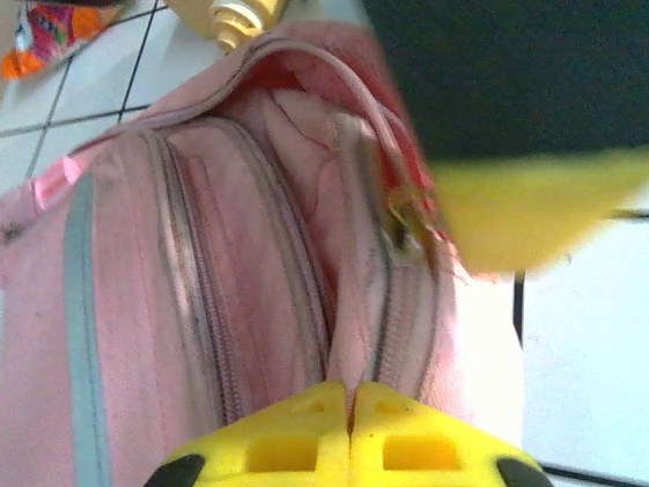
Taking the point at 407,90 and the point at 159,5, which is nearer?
the point at 407,90

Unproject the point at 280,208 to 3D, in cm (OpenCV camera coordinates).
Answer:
(-1.5, -1.2, 15.5)

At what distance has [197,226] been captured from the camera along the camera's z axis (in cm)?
17.0

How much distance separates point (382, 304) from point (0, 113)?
1.688ft

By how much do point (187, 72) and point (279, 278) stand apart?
26.0 centimetres

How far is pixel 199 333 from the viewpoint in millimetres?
153

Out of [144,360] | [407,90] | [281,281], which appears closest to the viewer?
[407,90]

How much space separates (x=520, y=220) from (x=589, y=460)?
134 mm

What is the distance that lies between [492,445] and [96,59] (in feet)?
1.507

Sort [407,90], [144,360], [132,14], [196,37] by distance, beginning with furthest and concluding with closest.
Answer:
[132,14]
[196,37]
[144,360]
[407,90]

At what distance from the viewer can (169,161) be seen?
182 millimetres

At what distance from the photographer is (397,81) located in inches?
2.37

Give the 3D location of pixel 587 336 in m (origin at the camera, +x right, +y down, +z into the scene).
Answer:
(0.101, 0.036, 0.172)

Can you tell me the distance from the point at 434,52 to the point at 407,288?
0.063 meters

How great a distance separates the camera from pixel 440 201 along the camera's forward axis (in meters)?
0.073

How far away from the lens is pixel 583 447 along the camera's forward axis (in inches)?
6.36

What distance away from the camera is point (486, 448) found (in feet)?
0.217

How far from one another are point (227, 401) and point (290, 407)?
68 millimetres

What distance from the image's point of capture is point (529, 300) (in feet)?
0.609

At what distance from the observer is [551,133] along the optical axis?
0.062 m

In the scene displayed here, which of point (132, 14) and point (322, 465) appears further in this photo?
point (132, 14)

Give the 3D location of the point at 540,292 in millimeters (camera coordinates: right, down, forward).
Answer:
(89, 20, 185)

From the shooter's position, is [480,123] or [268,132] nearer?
[480,123]
